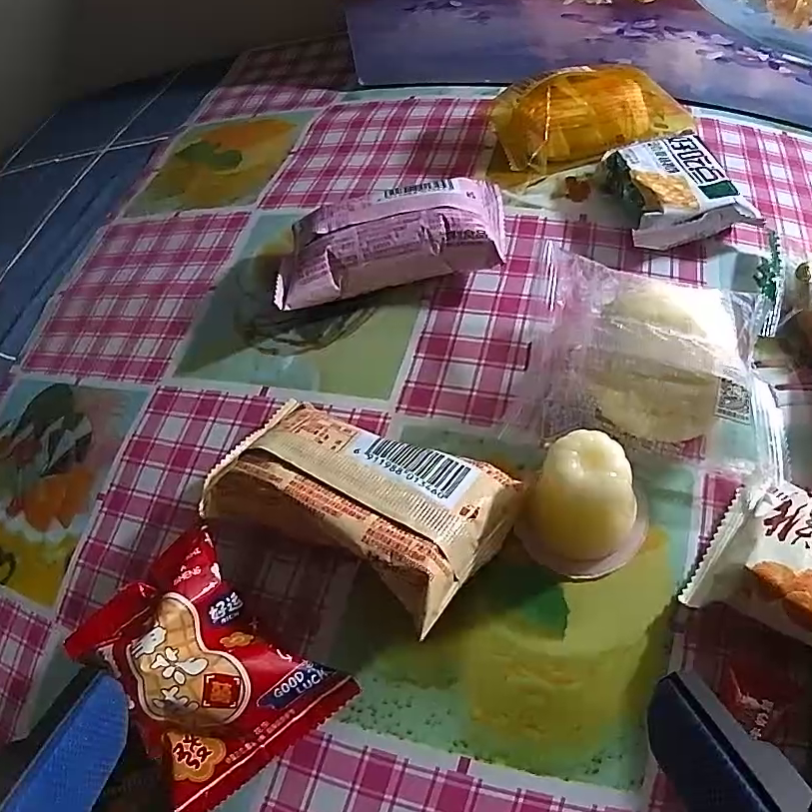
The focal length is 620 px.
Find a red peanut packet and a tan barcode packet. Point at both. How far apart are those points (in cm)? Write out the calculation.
Red peanut packet: at (218, 698), depth: about 17.7 cm
Tan barcode packet: at (423, 513), depth: about 18.4 cm
Difference in the image plane: about 8.5 cm
Depth difference = 18.4 - 17.7 = 0.7 cm
Straight-line distance = sqrt(difference in the image plane^2 + depth difference^2) = sqrt(8.5^2 + 0.7^2) = 8.5 cm
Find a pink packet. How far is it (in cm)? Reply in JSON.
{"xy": [423, 230], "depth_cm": 24.2}
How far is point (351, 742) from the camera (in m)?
0.194
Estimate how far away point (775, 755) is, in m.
0.075
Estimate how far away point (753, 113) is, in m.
0.279
